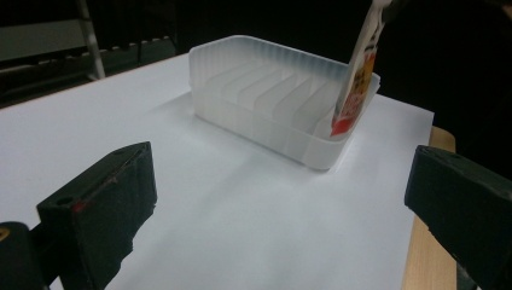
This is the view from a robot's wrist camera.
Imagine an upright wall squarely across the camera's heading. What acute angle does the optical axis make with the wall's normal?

37 degrees

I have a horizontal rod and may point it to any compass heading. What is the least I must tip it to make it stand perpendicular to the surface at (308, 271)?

90 degrees

